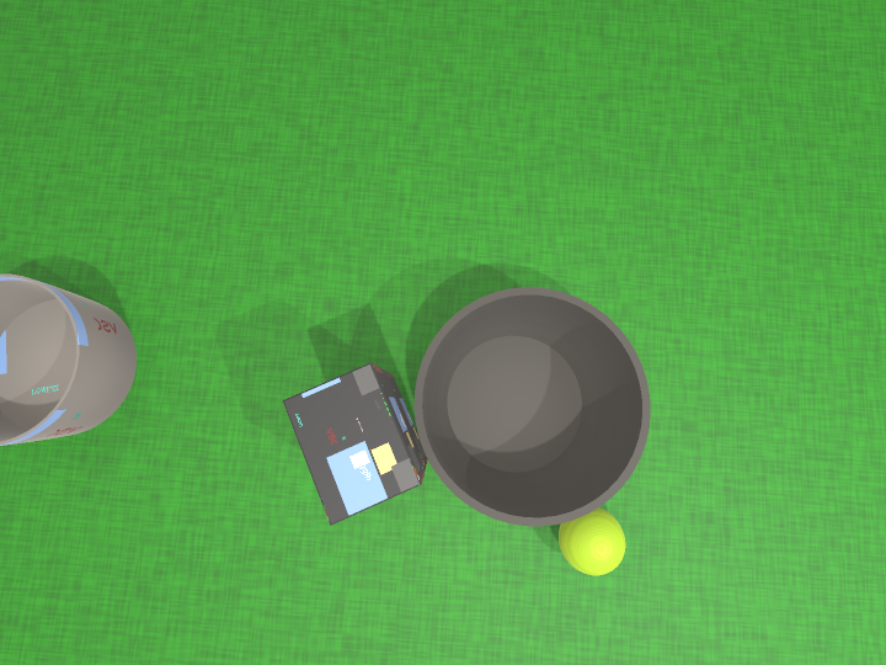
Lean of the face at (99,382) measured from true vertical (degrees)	2
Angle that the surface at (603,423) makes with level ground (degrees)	72
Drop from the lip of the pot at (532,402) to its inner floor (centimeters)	6
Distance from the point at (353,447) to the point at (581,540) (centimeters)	15
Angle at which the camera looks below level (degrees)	82
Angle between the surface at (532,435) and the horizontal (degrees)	0
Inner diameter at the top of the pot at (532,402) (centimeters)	12
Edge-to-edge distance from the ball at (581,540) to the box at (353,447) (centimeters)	9
